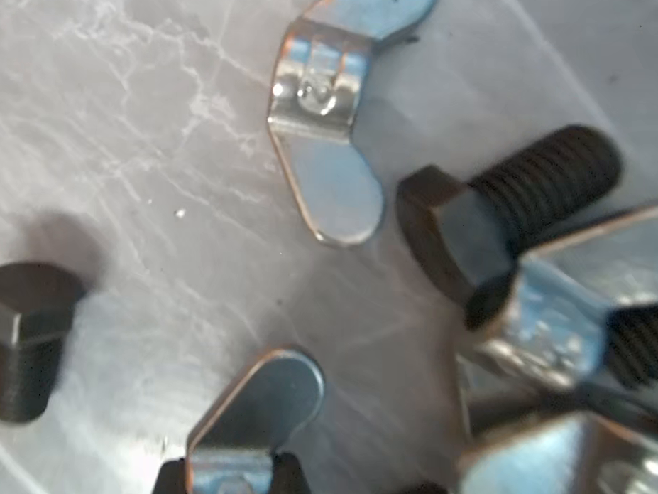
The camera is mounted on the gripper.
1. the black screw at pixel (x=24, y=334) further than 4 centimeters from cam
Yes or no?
yes
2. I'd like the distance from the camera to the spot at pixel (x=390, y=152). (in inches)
4.1 inches
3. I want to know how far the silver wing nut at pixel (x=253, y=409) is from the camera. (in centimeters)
8.8 centimeters
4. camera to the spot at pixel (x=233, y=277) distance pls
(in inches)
4.2 inches
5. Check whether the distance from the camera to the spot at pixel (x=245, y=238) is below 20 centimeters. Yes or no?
yes
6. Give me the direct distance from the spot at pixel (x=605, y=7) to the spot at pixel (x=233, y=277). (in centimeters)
8.7 centimeters
